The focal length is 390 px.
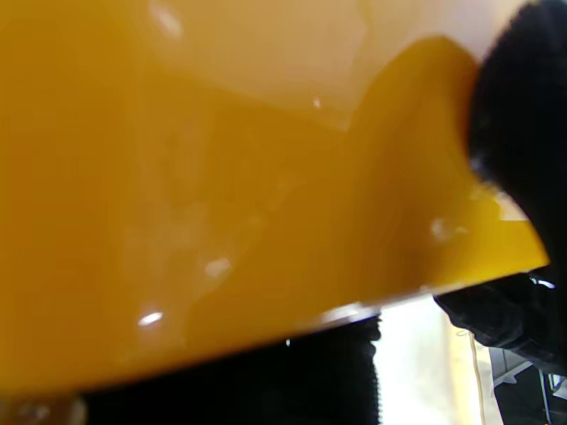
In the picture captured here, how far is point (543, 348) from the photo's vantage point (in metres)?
0.171

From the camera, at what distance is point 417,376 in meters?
0.881

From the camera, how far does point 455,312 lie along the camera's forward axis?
170mm

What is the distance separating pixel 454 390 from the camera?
945 millimetres

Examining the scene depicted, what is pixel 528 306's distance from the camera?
17.1cm

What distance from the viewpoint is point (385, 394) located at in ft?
2.638

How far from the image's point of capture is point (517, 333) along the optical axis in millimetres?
169

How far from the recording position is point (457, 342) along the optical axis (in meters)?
0.981

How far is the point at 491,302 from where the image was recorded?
167mm
